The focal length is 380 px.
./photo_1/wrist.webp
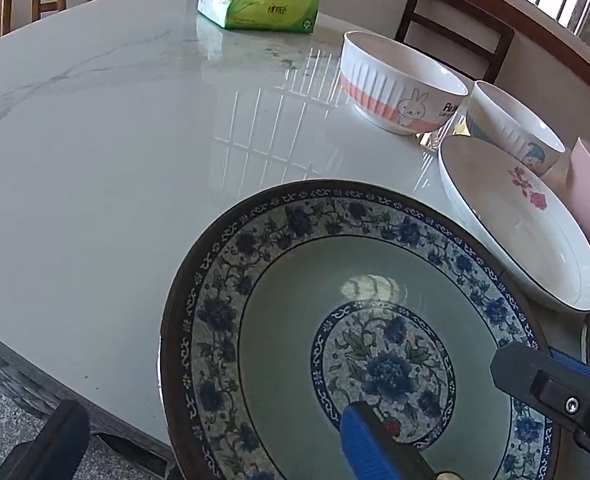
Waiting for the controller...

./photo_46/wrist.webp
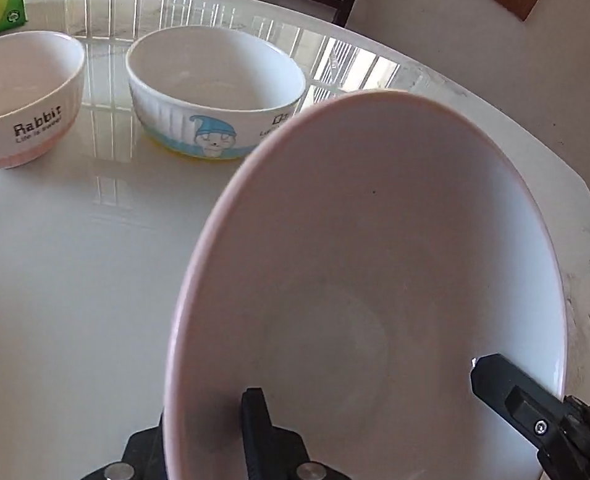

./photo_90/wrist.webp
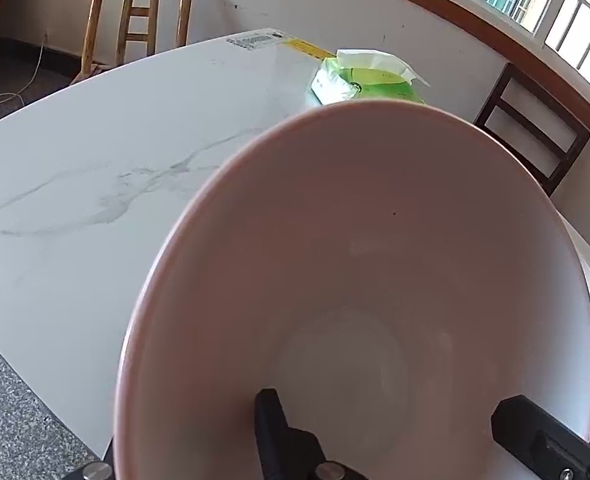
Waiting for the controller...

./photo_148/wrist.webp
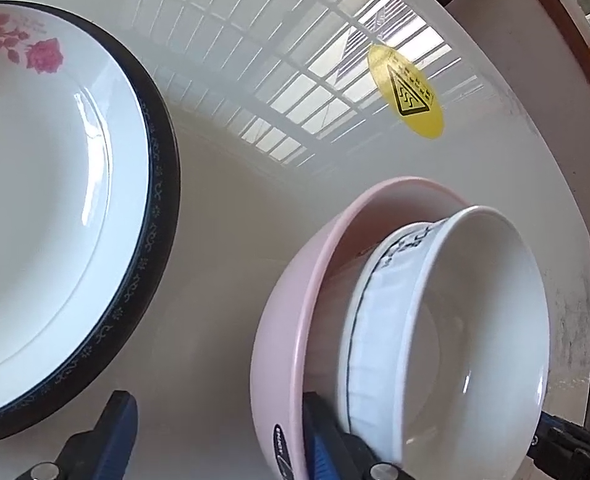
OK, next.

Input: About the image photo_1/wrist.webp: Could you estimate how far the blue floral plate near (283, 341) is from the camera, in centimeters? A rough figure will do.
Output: Around 15 centimetres.
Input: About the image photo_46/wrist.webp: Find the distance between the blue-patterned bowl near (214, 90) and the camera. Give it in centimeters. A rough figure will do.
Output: Around 27 centimetres.
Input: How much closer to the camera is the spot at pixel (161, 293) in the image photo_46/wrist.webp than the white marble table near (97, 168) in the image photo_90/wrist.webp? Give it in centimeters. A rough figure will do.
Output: 10 centimetres.
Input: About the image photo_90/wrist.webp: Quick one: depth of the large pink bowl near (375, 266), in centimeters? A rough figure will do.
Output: Around 14 centimetres.
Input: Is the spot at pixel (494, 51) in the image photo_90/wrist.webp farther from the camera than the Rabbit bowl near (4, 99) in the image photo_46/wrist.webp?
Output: Yes.
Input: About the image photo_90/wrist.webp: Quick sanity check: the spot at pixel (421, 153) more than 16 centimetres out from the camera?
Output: No.
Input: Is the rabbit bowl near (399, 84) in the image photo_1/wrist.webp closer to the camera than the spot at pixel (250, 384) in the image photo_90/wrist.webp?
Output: No.
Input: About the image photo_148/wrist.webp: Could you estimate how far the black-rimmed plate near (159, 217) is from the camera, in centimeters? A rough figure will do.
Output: Around 13 centimetres.
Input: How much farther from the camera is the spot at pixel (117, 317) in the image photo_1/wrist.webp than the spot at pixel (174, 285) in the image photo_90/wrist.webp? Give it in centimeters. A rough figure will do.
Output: 7 centimetres.
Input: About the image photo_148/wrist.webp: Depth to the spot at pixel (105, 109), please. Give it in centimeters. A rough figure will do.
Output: Around 13 centimetres.
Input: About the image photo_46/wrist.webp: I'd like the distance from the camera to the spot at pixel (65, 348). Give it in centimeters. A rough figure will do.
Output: Around 15 centimetres.
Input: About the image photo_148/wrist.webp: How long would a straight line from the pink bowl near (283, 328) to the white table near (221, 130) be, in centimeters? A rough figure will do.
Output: Around 13 centimetres.
